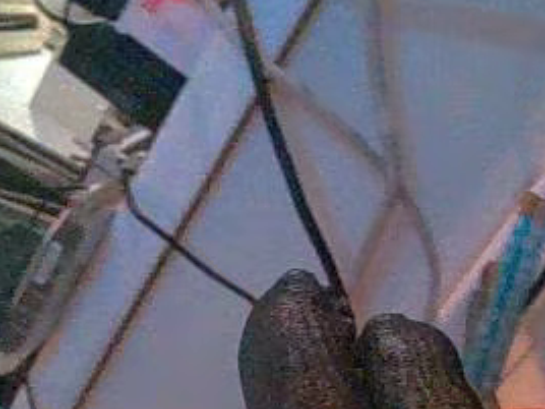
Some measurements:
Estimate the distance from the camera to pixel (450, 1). 419 mm.
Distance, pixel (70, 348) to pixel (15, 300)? 57 mm.
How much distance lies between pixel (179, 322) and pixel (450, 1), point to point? 234 mm.
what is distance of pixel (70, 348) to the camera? 505 mm.
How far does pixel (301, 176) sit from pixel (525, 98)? 123 mm.
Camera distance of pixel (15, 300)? 465 mm.
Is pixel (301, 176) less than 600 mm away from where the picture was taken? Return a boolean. True
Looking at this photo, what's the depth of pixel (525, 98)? 429 mm.
